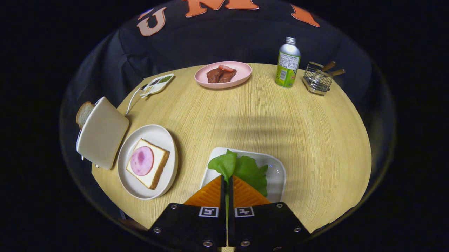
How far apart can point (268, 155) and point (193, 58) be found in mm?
727

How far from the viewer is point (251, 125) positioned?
242 millimetres

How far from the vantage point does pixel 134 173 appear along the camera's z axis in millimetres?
176

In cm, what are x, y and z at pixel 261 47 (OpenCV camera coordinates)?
(16.3, -46.9, 39.8)

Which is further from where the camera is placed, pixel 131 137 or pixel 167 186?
pixel 131 137

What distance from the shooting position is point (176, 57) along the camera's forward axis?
0.559m

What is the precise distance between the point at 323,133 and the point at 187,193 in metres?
0.328

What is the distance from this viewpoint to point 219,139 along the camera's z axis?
0.235 m

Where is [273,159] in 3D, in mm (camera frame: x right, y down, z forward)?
(80, 58, 183)

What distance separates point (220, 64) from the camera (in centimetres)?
41.9

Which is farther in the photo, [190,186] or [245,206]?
[190,186]

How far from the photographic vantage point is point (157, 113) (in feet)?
1.039

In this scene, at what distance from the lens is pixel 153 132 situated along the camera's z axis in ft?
0.803

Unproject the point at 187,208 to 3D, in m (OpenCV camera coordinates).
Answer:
(-0.030, 0.068, 0.064)

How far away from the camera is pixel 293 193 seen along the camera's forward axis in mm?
150

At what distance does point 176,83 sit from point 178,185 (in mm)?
426

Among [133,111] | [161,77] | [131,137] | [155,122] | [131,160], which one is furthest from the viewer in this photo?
[161,77]

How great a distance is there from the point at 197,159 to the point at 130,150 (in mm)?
201

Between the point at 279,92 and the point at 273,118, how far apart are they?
0.380ft

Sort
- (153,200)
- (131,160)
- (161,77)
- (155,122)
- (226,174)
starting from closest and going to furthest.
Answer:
(226,174) → (153,200) → (131,160) → (155,122) → (161,77)

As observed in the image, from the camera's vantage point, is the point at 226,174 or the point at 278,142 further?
the point at 278,142

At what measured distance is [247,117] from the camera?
0.838ft

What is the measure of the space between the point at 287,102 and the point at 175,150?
0.961 feet
